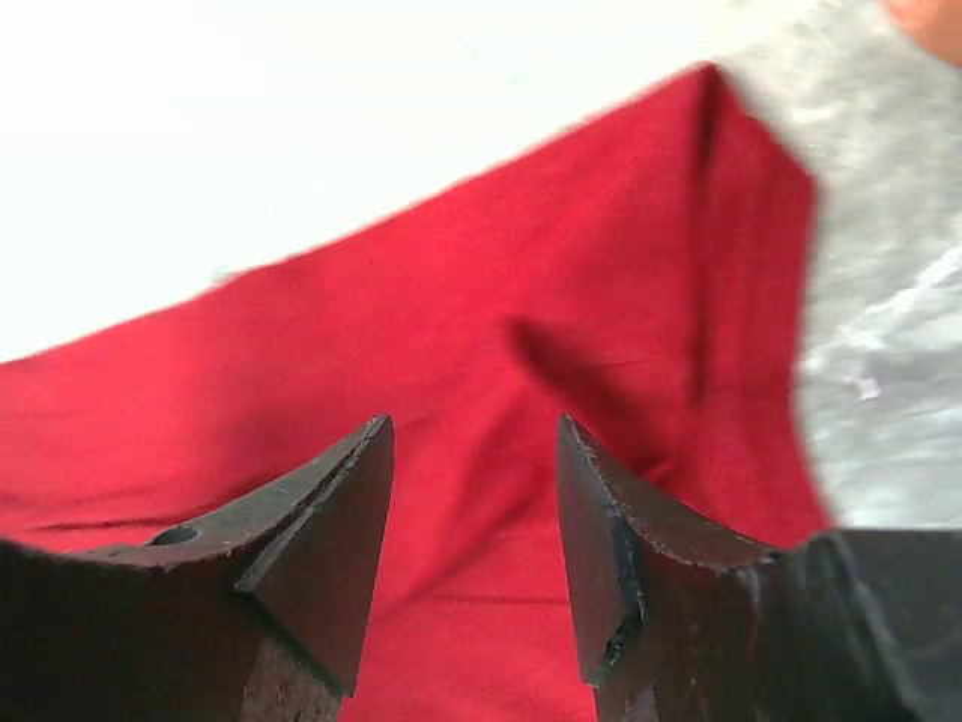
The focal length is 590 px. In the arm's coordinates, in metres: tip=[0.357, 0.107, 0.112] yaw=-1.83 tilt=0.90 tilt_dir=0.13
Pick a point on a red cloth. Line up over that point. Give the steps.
Red cloth: pixel (609, 279)
Where the gripper would land: (584, 390)
Gap right in the picture ≈ 0.009 m
Gap up in the picture ≈ 0.044 m
Picture right, in the arm's axes = (cos(yaw), sin(yaw)) = (cos(-1.83), sin(-1.83)) = (-0.256, -0.967)
Picture up, in the arm's axes = (-sin(yaw), cos(yaw)) = (0.967, -0.256)
Move = gap right * picture right + gap up * picture up = 0.009 * (-0.256, -0.967) + 0.044 * (0.967, -0.256) = (0.040, -0.020) m
New position = tip + move = (0.357, 0.107) + (0.040, -0.020) = (0.397, 0.087) m
Distance to move = sqrt(0.040^2 + (-0.020)^2) = 0.045 m
Lined up before moving (within 0.02 m)? 0.045 >= 0.02, so no
